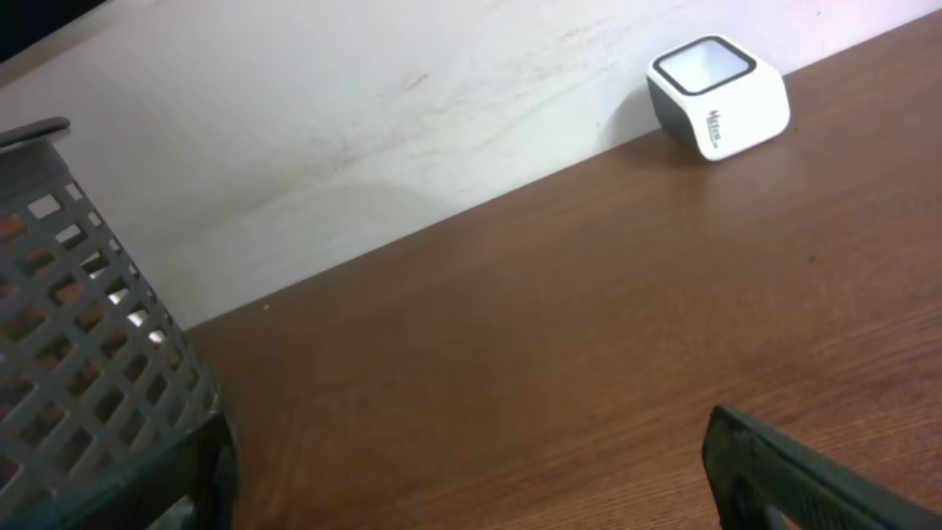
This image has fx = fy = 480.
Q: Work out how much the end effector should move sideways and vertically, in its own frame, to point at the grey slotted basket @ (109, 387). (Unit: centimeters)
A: Go 24.1 cm to the left and 13.8 cm down.
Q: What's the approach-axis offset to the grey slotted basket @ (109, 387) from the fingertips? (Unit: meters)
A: Estimated 0.175 m.
